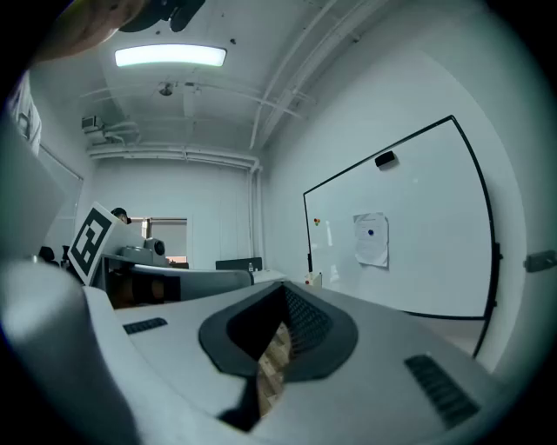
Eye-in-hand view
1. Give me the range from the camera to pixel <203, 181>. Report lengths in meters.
The camera is 2.293 meters from pixel <203, 181>.
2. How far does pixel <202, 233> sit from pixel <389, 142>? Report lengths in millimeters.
Straight line: 2608 millimeters.
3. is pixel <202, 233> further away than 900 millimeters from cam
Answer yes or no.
yes
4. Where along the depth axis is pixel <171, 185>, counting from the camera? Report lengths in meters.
Around 2.001 meters.
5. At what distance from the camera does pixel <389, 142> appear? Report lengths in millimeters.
Depth: 580 millimeters.
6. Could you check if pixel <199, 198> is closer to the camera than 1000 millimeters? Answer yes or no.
no
